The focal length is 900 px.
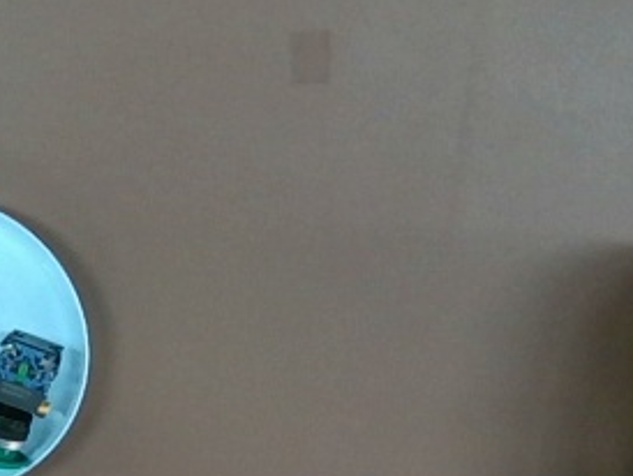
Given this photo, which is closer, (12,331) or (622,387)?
(12,331)

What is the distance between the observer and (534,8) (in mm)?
543

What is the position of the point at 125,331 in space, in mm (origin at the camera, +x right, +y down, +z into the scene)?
(-116, 57, 534)

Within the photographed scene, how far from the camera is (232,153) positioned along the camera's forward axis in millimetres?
532

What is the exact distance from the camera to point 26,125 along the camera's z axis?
0.519 metres

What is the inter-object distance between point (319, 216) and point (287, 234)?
22 millimetres

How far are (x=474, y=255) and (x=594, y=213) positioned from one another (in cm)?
7.3

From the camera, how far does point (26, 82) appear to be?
518 millimetres

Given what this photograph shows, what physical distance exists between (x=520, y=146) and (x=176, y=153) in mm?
200

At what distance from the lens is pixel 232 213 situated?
53.5 centimetres

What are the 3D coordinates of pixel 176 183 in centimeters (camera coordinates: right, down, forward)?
(-8.3, -3.2, 53.1)

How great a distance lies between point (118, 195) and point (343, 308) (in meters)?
0.150

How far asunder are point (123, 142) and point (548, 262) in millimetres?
262

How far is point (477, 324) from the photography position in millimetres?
554

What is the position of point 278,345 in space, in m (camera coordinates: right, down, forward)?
(-0.024, 0.066, 0.544)

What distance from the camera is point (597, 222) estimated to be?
55.6 centimetres

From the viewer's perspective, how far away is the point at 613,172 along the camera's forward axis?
0.554 metres

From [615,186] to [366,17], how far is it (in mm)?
176

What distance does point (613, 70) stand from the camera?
55.0cm
